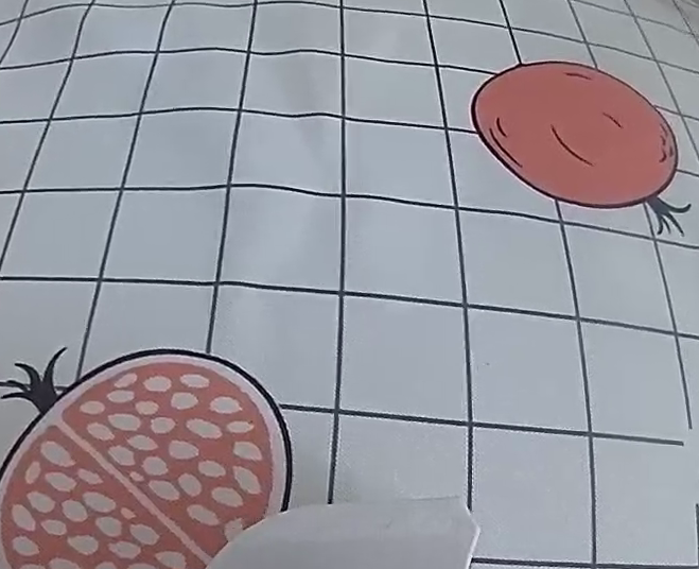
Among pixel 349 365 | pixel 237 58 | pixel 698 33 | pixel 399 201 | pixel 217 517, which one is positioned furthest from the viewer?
pixel 698 33

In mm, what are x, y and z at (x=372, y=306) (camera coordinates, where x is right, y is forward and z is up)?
(5, 150, -5)

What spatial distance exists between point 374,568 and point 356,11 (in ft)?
0.598

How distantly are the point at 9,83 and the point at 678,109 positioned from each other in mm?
223

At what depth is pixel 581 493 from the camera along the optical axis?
0.427 feet

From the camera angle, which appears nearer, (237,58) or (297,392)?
(297,392)

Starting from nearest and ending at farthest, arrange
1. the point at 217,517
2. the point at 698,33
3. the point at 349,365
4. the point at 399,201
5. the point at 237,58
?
the point at 217,517, the point at 349,365, the point at 399,201, the point at 237,58, the point at 698,33

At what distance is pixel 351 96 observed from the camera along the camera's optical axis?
18.7cm

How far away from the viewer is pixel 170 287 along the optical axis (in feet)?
0.489

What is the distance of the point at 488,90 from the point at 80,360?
141 mm

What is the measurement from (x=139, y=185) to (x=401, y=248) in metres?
0.069

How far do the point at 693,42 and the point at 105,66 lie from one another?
221 mm

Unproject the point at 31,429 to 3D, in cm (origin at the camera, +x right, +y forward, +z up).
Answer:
(-6.9, 12.8, -3.0)

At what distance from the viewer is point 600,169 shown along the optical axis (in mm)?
181

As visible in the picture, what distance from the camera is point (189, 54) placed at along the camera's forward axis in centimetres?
19.5

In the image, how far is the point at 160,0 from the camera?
21.3 cm

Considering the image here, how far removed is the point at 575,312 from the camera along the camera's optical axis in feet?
0.504

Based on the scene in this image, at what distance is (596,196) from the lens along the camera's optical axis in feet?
0.573

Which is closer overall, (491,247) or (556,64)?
(491,247)

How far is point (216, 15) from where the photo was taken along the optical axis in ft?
0.681

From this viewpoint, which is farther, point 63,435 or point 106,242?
point 106,242

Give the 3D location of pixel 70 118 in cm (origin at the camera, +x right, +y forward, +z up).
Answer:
(-8.0, 18.0, 5.3)
